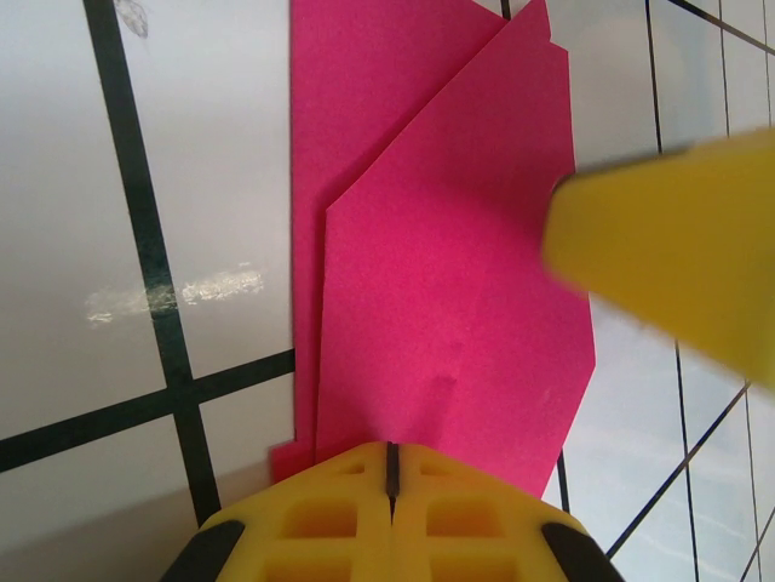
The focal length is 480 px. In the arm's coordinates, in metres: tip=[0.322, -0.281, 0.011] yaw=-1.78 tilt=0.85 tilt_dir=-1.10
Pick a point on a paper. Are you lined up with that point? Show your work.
Paper: at (448, 268)
Going straight down, the gripper lands at: (377, 463)
Offset right in the picture: about 0.020 m
Offset up in the picture: about 0.040 m
Picture right, in the arm's axes = (cos(yaw), sin(yaw)) = (cos(-1.78), sin(-1.78)) = (-0.208, -0.978)
Picture up, in the arm's axes = (-sin(yaw), cos(yaw)) = (0.978, -0.208)
Move = offset right * picture right + offset up * picture up = 0.020 * (-0.208, -0.978) + 0.040 * (0.978, -0.208) = (0.035, -0.028) m
New position = tip + move = (0.322, -0.281) + (0.035, -0.028) = (0.357, -0.309) m
Length of the move = sqrt(0.035^2 + (-0.028)^2) = 0.045 m
Lined up (within 0.02 m)? 0.045 >= 0.02, so no
